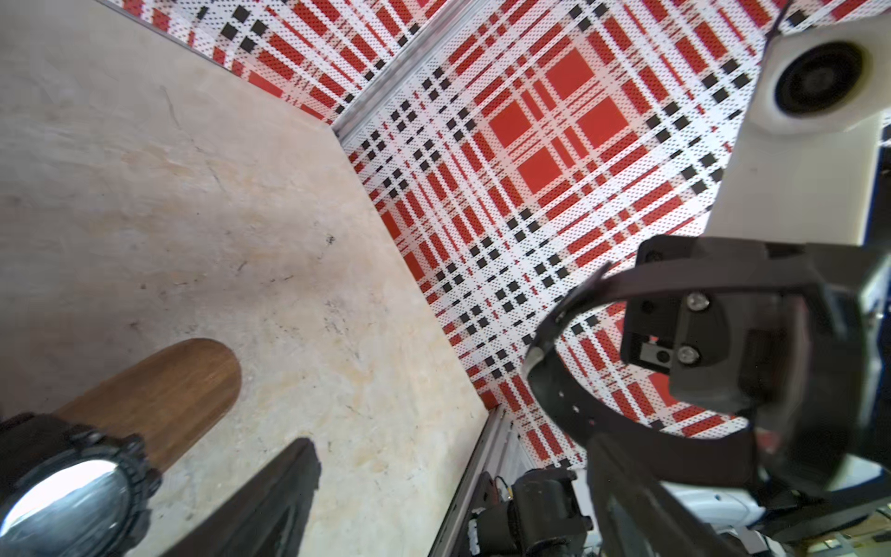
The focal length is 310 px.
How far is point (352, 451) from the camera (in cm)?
33.9
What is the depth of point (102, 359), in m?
0.21
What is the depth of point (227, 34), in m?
0.51
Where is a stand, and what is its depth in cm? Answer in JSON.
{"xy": [164, 395], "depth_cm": 16.4}
